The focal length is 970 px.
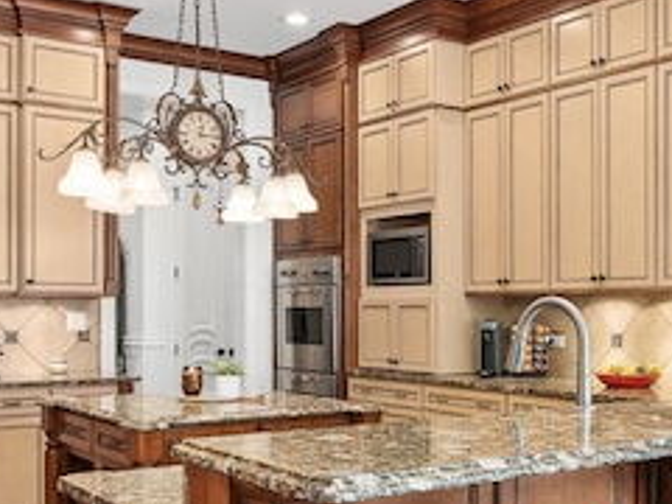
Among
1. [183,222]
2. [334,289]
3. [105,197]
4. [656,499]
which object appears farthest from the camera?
[183,222]

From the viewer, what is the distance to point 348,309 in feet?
19.2

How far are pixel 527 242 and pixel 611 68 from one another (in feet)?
3.19

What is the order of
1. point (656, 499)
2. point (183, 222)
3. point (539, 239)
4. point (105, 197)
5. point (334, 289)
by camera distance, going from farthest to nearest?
point (183, 222), point (334, 289), point (539, 239), point (105, 197), point (656, 499)

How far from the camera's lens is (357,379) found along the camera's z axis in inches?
224

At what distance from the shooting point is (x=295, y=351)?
6312 mm

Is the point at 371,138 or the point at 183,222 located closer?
the point at 371,138

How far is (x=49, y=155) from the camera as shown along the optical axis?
214 inches

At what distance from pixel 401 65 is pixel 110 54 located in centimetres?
164

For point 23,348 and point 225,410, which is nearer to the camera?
point 225,410

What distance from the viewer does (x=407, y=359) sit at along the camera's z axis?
17.8ft

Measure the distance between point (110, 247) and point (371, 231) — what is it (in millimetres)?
1505

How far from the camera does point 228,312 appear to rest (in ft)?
25.0

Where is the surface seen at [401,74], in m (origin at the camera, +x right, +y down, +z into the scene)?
(0.38, -1.01, 5.57)

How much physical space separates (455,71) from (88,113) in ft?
6.73

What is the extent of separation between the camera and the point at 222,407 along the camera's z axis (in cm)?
374

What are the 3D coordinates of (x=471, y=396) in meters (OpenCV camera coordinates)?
(0.68, 0.72, 4.79)

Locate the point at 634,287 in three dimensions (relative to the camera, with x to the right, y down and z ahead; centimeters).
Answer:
(138, 16, 440)

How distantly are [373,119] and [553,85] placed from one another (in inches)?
49.3

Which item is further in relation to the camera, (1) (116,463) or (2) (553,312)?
(2) (553,312)

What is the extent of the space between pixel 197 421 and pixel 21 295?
7.81 ft

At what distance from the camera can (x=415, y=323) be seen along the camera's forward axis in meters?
5.38

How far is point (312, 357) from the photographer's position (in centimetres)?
612
